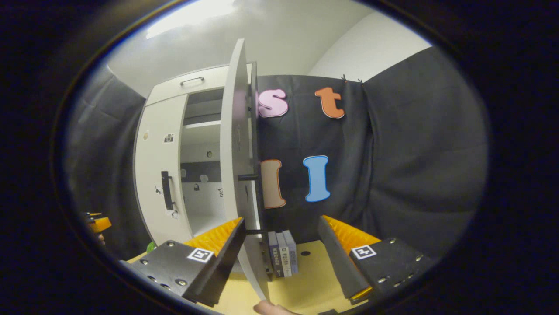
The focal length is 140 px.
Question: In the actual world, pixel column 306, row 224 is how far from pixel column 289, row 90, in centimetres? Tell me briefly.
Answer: It's about 78.0 cm.

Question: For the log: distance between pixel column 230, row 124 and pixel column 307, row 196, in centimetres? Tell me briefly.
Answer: Just about 53.6 cm.

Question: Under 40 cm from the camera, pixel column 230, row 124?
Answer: yes

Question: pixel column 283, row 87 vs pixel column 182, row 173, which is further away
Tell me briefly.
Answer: Pixel column 283, row 87 is deeper.

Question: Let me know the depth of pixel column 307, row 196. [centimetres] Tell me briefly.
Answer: 60.5 cm or so.

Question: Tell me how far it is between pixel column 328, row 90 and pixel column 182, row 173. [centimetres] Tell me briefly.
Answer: Approximately 92.0 cm.

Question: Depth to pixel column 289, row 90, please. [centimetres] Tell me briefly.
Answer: Maybe 66.0 cm.

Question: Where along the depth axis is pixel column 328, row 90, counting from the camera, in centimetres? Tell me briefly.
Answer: That's 68.3 cm.

